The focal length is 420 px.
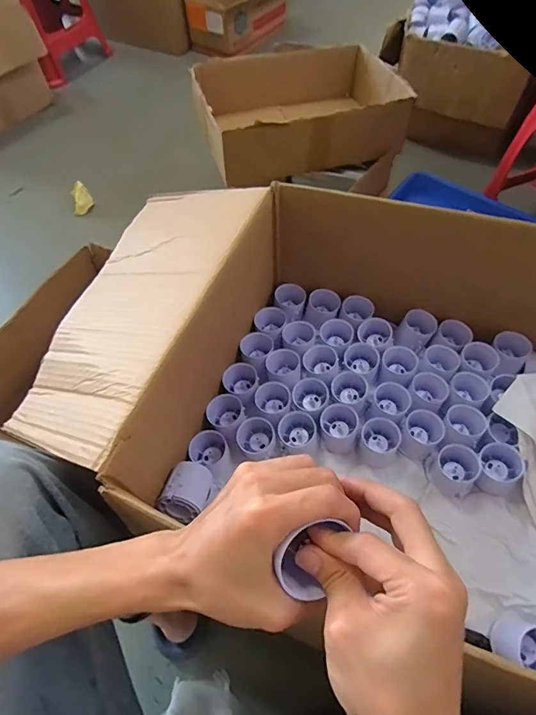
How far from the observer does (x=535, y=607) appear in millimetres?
475

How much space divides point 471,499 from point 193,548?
0.446 meters

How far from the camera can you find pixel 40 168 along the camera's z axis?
1337mm

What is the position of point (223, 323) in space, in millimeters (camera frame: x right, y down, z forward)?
(-59, -45, 559)

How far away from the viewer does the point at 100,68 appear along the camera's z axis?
1563 mm

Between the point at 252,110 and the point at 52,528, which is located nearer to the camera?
the point at 52,528

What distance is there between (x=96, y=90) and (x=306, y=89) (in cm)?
94.6

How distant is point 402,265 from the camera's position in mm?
777

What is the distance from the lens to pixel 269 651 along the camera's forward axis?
2.170 ft

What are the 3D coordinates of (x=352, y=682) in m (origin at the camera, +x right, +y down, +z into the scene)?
(0.041, 0.158, 0.204)

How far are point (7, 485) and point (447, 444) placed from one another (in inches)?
20.00

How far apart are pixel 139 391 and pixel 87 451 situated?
72mm

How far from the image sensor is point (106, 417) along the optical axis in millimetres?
403

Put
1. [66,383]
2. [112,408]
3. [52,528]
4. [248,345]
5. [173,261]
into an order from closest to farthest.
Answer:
1. [52,528]
2. [112,408]
3. [66,383]
4. [173,261]
5. [248,345]

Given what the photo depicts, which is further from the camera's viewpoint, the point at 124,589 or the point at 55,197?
the point at 55,197

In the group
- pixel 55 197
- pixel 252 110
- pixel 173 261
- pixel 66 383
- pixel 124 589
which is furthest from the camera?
pixel 55 197

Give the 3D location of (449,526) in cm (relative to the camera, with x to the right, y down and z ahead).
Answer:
(23.4, 21.7, 54.1)

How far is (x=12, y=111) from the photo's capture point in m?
1.412

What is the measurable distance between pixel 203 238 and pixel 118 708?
1.582 ft

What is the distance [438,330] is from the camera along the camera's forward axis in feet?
2.165

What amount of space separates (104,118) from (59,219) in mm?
363

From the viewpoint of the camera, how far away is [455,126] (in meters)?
1.356

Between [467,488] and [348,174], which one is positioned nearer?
[467,488]
